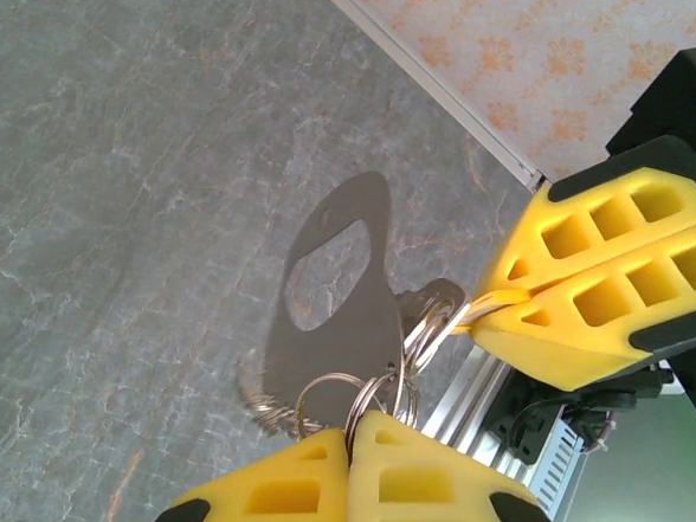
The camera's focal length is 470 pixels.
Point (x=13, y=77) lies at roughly 17.0 in from the camera.
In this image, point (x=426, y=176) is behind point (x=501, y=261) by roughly 17.8 in.
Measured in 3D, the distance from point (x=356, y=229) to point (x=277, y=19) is 11.2 in.
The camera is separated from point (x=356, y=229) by 20.1 in.
